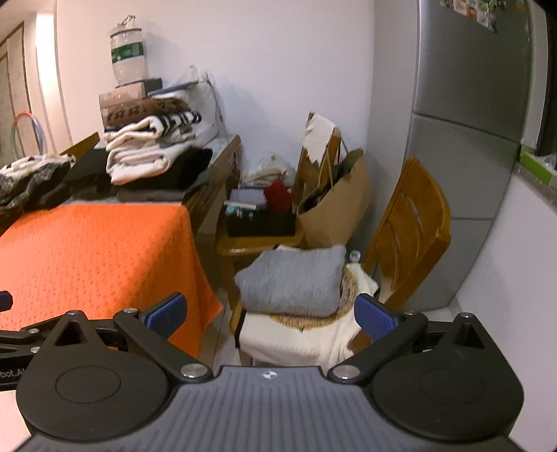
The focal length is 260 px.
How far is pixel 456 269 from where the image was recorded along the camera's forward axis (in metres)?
1.092

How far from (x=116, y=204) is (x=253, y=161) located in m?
0.871

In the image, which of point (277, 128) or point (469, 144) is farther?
point (277, 128)

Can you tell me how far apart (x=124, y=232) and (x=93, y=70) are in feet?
4.208

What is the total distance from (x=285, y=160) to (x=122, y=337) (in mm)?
1414

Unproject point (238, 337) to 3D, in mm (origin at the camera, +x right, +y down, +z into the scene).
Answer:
(-106, 321, 764)

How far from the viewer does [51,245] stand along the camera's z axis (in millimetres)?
551

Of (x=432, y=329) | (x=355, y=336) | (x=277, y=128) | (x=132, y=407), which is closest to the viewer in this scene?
(x=132, y=407)

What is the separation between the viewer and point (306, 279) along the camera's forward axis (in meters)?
0.806

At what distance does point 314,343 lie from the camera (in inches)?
28.64

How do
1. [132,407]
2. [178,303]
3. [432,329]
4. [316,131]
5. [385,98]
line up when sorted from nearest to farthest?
[132,407] → [432,329] → [178,303] → [385,98] → [316,131]

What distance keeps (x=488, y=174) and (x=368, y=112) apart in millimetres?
696

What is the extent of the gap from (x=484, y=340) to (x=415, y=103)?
87.8 cm

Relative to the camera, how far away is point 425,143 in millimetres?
749

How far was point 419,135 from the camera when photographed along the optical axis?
0.739m

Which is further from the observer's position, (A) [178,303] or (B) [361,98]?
(B) [361,98]

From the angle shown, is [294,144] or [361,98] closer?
[361,98]

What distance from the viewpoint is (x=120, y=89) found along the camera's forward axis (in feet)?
3.083

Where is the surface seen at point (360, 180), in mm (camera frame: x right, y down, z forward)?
(358, -220, 999)

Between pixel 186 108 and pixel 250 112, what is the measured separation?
0.596 m

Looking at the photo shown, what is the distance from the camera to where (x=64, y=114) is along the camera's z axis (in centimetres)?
120.9

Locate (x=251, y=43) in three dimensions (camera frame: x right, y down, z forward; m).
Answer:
(-0.104, -0.932, 1.018)

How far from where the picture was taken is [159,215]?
655 millimetres
